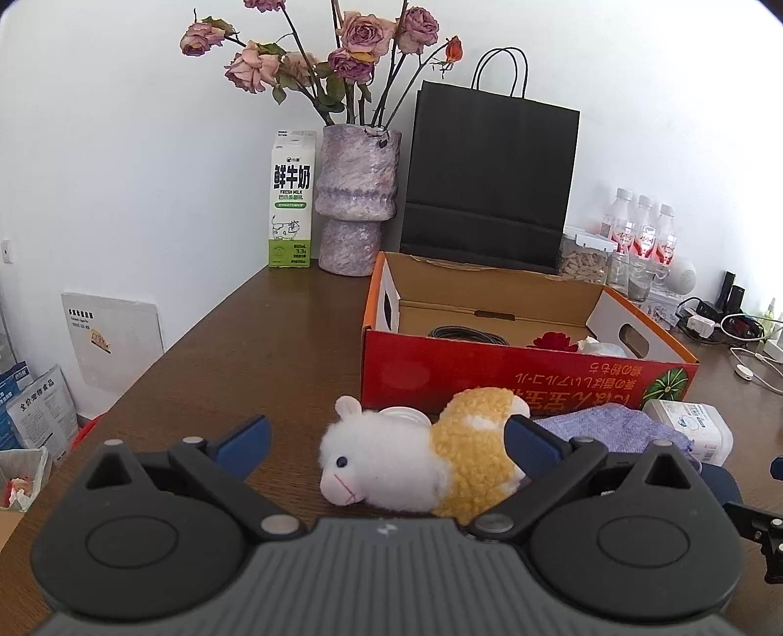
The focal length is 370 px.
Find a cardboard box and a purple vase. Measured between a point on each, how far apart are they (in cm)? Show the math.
Cardboard box: pixel (417, 294), depth: about 48.1 cm
Purple vase: pixel (360, 157), depth: about 49.5 cm
Offset in the image plane: about 22.0 cm
Depth offset = 49.5 - 48.1 = 1.4 cm
Straight-line distance = sqrt(offset in the image plane^2 + depth offset^2) = sqrt(22.0^2 + 1.4^2) = 22.0 cm
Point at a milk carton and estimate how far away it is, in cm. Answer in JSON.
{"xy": [294, 147], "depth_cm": 52.1}
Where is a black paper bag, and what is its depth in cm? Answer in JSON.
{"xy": [490, 160], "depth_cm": 49.7}
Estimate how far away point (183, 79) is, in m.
0.539
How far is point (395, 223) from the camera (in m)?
0.595
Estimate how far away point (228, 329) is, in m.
0.388
